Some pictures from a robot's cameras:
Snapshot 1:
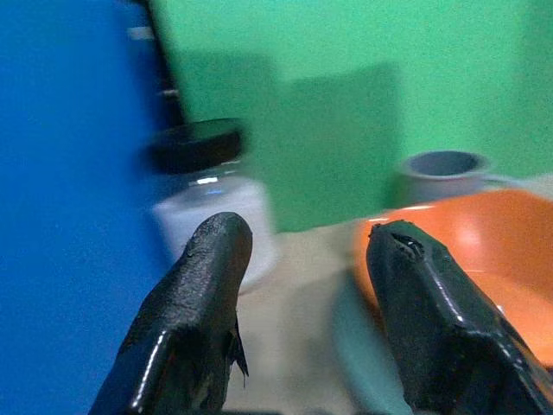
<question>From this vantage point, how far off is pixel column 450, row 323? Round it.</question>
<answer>6 centimeters</answer>
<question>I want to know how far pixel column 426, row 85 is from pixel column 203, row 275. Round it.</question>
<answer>42 centimeters</answer>
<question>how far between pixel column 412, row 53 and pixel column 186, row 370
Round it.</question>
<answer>42 centimeters</answer>
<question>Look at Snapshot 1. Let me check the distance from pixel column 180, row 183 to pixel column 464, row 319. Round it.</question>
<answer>27 centimeters</answer>
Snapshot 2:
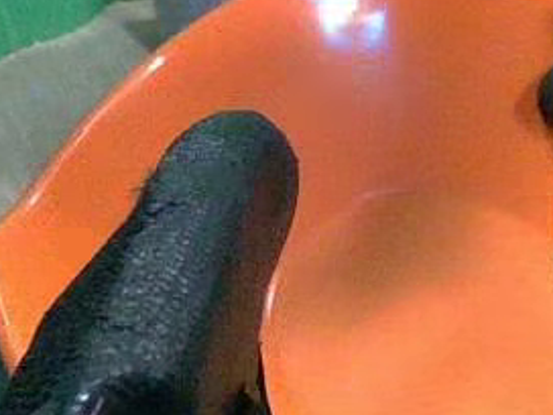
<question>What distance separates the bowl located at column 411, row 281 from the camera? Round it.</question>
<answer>24 centimeters</answer>
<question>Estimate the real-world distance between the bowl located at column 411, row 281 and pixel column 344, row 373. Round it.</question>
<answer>3 centimeters</answer>
